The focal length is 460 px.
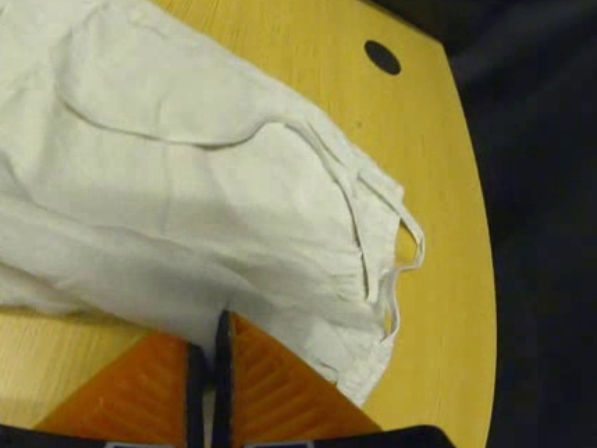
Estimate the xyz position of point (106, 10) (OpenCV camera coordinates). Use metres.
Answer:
(-0.139, -0.177, 0.269)

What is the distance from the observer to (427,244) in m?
0.377

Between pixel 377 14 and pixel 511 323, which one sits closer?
pixel 377 14

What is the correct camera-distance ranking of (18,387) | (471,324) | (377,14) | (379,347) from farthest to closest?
(377,14) > (471,324) > (379,347) > (18,387)

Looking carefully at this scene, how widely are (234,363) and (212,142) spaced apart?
0.188m

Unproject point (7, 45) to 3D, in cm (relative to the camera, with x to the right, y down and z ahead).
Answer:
(-18.1, -12.2, 21.3)

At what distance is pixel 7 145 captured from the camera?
0.637 ft

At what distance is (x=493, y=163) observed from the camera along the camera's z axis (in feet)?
2.599

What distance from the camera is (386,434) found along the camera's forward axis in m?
0.087

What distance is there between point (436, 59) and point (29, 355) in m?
0.578

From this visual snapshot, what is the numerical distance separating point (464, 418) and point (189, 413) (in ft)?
0.996

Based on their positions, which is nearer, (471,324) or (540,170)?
(471,324)

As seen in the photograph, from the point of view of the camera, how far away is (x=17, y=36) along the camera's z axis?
0.218 metres

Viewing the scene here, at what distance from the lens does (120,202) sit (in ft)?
0.744

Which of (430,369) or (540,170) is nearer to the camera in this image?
(430,369)

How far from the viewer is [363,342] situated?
0.276 meters

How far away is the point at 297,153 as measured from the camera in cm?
31.0

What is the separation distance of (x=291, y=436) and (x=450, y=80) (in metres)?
0.554

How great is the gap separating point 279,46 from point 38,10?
220 mm

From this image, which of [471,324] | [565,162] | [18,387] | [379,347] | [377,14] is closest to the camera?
[18,387]

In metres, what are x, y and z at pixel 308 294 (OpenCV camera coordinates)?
(0.007, 0.048, 0.264)

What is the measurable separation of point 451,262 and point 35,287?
32.9 cm

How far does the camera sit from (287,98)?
0.328 m
